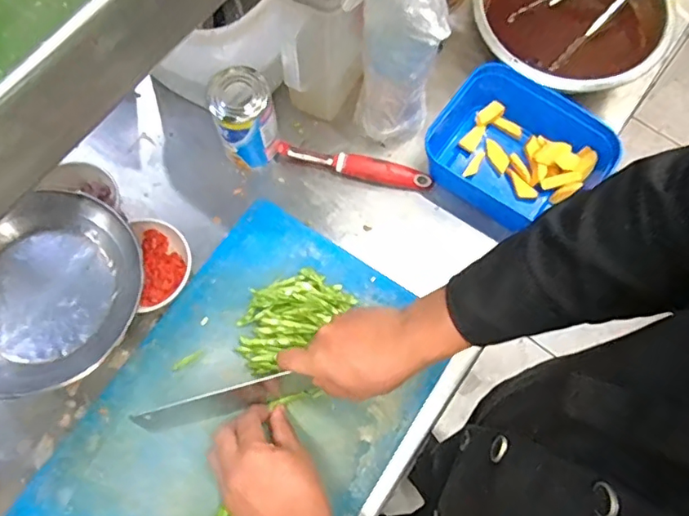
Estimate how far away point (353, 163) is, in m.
0.684
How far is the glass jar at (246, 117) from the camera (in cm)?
66.3
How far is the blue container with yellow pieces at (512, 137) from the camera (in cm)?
68.1
